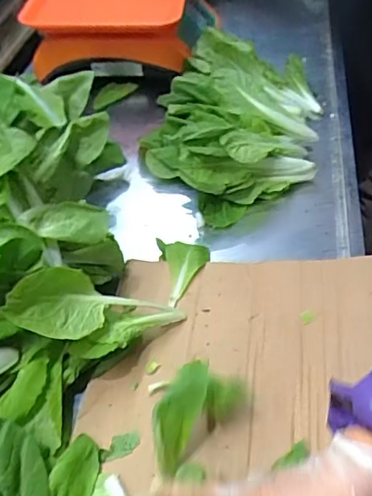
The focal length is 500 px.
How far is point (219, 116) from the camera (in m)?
0.648
